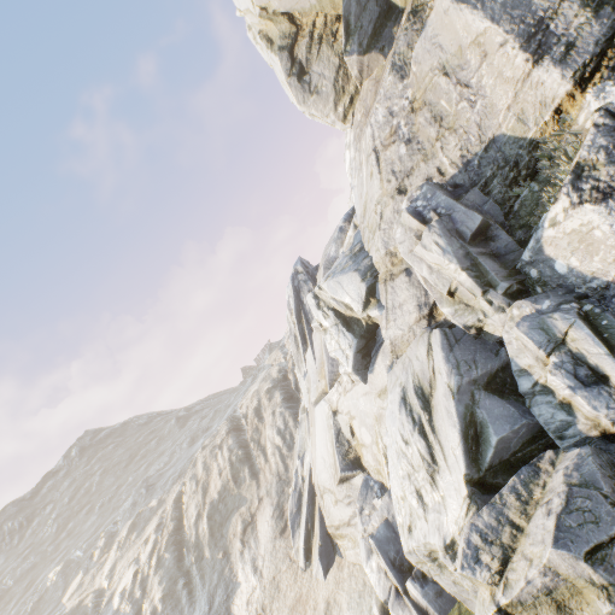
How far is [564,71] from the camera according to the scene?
7.57 meters

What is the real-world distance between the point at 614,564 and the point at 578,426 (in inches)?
113

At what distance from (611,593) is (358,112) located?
17.8 m

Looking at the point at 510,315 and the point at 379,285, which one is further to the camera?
the point at 379,285

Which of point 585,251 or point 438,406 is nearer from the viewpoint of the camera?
point 585,251

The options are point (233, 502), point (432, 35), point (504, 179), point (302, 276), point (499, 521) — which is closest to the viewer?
point (499, 521)

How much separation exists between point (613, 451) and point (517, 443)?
1.94 metres

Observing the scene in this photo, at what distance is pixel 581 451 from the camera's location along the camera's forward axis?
18.4 ft

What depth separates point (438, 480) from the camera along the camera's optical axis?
875cm

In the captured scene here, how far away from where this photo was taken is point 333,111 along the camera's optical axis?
18.3 meters

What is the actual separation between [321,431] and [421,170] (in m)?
13.0

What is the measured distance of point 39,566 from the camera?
65.7 meters

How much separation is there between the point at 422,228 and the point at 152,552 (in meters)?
39.8

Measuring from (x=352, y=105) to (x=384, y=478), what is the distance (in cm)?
1588

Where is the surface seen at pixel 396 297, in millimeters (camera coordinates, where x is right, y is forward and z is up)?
(3000, 12769, 298)

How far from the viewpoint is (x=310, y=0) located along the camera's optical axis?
14.8m

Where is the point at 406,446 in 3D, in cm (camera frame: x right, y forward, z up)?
(272, 1007, -381)

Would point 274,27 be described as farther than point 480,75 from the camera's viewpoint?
Yes

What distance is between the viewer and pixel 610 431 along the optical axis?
6228mm

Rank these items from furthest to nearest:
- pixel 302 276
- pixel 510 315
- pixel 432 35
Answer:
pixel 302 276 > pixel 432 35 > pixel 510 315

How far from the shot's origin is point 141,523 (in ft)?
149

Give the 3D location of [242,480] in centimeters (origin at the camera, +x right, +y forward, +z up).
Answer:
(-533, 3196, -1464)

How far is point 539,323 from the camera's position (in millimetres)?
7277
